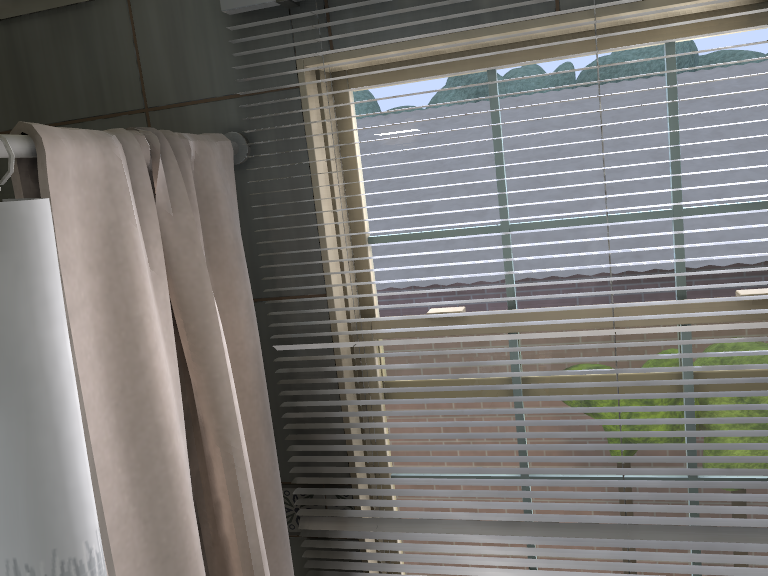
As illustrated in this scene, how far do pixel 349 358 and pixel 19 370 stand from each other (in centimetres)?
62.8

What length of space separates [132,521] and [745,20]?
41.00 inches

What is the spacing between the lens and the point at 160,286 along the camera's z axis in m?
0.835

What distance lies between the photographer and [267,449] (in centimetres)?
106.6

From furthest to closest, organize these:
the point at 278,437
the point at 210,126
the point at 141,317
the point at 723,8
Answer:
the point at 278,437 → the point at 210,126 → the point at 723,8 → the point at 141,317

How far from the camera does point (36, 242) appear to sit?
608mm

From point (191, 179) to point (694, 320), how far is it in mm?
759

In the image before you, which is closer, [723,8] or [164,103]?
[723,8]

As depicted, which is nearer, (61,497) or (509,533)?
(61,497)

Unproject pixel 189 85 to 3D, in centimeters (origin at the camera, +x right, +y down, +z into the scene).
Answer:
(-31.4, -32.7, 111.5)

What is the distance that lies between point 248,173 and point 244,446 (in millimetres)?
446

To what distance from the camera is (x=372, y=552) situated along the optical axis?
4.004 feet

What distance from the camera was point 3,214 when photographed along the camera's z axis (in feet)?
1.931

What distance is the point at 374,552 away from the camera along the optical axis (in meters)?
1.231

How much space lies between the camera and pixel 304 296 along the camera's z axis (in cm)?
113.4

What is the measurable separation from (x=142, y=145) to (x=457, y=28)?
0.473m

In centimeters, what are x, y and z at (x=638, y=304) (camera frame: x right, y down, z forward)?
(35.6, 2.3, 96.4)

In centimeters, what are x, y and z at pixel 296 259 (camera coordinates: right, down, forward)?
(-14.3, -4.6, 112.4)

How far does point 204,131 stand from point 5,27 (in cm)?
40.9

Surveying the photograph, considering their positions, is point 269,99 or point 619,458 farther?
point 269,99

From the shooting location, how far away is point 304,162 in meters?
1.048

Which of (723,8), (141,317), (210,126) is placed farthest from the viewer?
(210,126)

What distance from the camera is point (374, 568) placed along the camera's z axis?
3.784 ft
